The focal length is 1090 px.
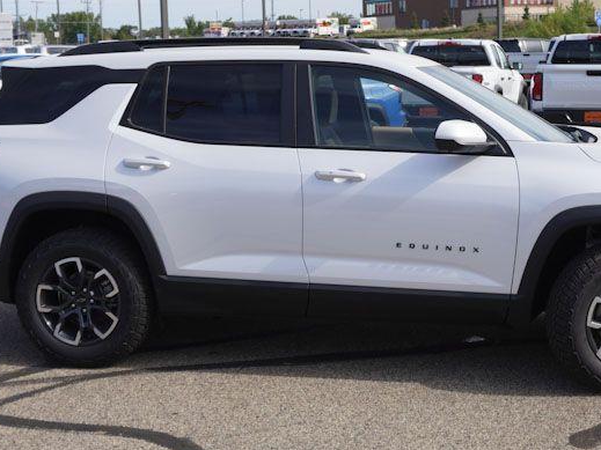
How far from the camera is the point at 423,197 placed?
540 cm

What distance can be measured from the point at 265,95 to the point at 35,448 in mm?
2164

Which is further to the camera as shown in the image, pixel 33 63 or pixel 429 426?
pixel 33 63

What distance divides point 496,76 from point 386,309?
1502 cm

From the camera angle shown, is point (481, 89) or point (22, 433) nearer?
point (22, 433)

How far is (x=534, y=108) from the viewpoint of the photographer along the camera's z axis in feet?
54.1

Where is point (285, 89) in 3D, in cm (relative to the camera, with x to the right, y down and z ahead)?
(-8, -72, 581)

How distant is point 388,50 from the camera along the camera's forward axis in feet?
20.1

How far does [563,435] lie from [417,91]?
1.90m

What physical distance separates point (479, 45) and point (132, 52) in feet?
50.2

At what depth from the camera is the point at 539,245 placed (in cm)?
531

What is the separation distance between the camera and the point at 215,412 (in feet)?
17.2

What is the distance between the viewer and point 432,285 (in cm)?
544

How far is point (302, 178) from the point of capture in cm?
557

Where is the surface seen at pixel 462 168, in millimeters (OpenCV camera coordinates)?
(807, -282, 5412)

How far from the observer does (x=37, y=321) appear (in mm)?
5986

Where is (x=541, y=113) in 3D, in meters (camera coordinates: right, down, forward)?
(3.57, -1.65, 16.03)

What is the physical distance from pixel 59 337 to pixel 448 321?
210 cm

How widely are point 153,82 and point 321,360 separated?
70.2 inches

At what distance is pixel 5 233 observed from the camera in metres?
6.05
